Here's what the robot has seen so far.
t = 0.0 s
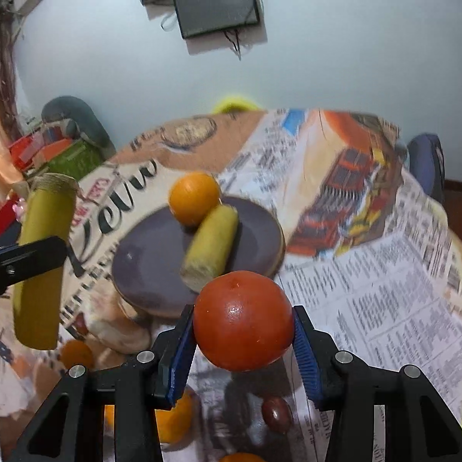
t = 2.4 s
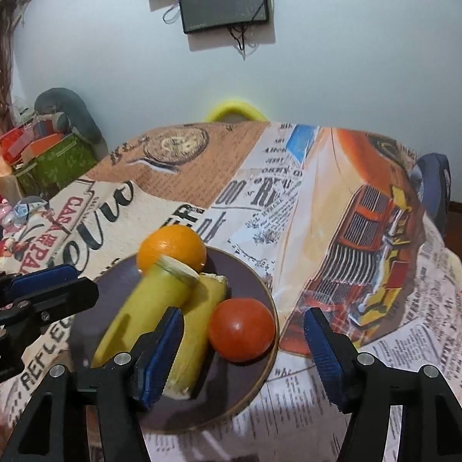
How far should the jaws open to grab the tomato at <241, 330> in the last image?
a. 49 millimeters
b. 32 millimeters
a
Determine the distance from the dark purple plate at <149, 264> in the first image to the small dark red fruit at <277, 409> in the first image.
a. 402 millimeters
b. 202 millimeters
b
